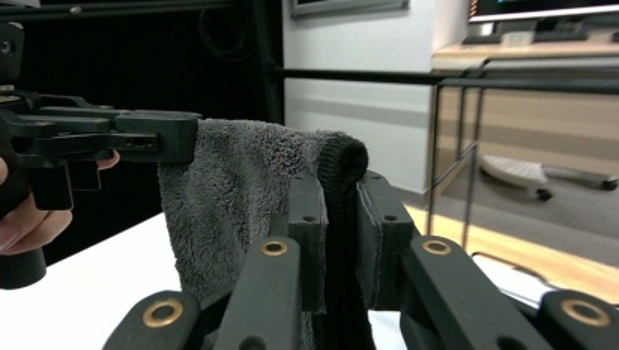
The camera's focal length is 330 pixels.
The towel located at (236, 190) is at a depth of 15 cm.
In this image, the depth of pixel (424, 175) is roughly 156 cm.
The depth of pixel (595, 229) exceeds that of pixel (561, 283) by 99 cm.
